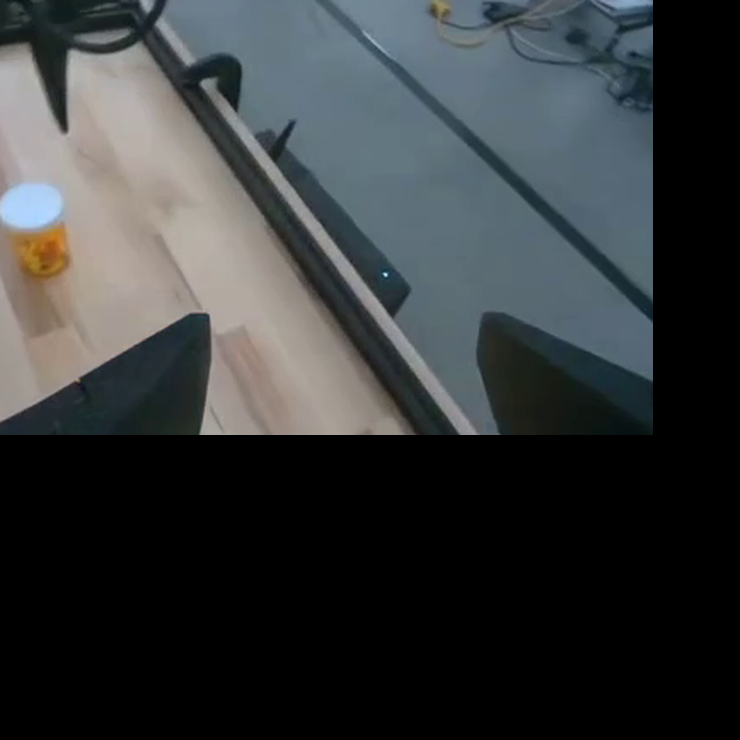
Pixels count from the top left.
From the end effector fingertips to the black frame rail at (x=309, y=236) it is 38.9 centimetres.
